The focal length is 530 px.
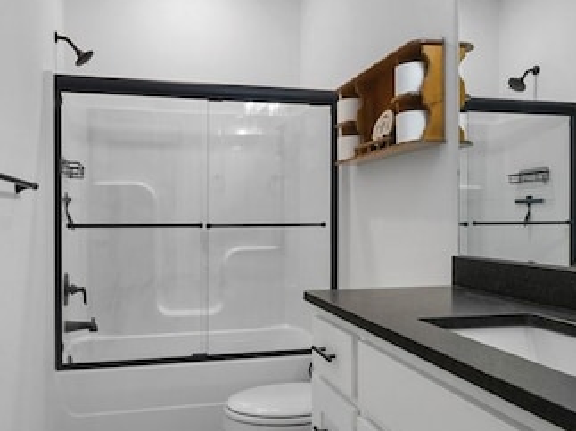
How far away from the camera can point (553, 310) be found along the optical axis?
4.49 ft

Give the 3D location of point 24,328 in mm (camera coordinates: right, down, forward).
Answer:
(-1028, 441, 1991)

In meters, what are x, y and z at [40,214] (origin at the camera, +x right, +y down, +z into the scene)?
(-1.11, 0.00, 2.34)

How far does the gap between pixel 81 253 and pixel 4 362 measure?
104 cm

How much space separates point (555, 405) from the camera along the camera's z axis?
0.64 m

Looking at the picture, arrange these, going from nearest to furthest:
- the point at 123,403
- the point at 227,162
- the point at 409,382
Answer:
the point at 409,382, the point at 123,403, the point at 227,162

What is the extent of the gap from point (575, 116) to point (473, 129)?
400 millimetres

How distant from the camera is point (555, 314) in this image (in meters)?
1.32

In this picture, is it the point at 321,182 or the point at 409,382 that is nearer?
the point at 409,382

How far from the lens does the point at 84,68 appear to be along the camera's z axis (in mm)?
3091

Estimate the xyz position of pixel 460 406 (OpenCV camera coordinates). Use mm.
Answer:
(274, 308, 852)

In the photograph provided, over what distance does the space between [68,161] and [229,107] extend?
2.87 feet

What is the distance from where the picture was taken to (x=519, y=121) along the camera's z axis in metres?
1.62

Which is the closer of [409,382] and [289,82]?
[409,382]

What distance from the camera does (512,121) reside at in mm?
1646

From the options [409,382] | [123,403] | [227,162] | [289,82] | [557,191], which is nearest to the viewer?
[409,382]

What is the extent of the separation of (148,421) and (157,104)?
1.63 meters

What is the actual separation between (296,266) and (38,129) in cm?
151

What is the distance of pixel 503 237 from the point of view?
167cm

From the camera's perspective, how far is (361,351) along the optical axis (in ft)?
4.11

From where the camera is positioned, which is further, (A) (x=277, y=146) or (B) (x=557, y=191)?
(A) (x=277, y=146)

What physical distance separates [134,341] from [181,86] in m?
1.36

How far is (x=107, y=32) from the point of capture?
3141 mm
